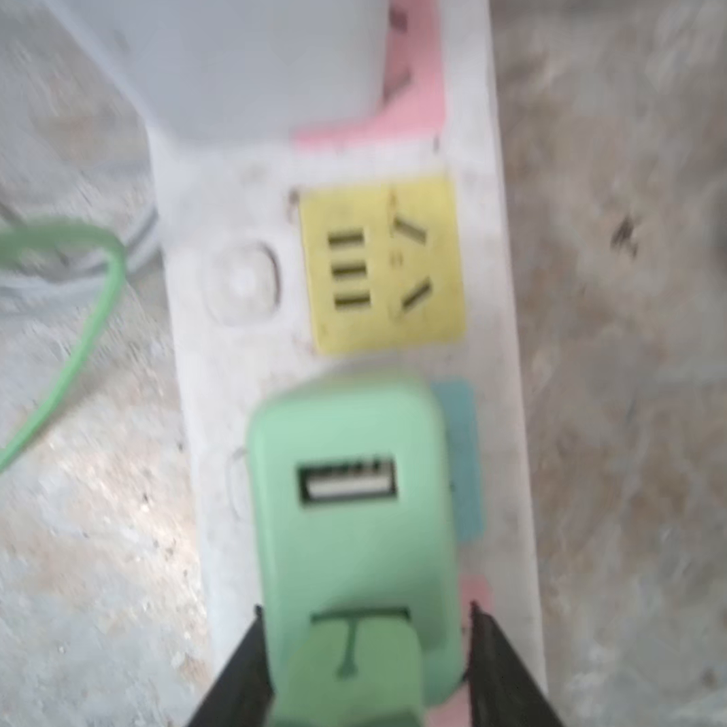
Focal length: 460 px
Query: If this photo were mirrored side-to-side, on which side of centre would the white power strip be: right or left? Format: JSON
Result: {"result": "right"}
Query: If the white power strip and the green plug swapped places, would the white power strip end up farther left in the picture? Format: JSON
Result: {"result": "no"}
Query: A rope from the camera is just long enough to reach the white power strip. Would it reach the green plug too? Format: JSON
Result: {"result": "yes"}
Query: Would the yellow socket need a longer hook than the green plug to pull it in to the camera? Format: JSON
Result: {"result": "yes"}
